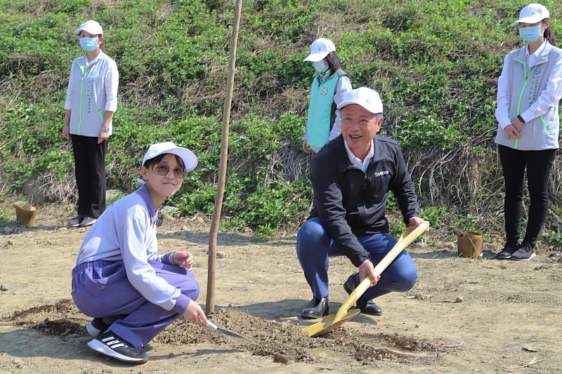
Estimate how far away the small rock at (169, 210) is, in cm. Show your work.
Edges: (160, 209), (178, 210)
Real size ≈ 21.2 cm
Size in the image = √((178 − 160)² + (210 − 209)²) = 18 px
Focal length ≈ 690 px
Distance = focal length × real size / size in the image = 690 × 21.2 / 18 = 812.7 cm
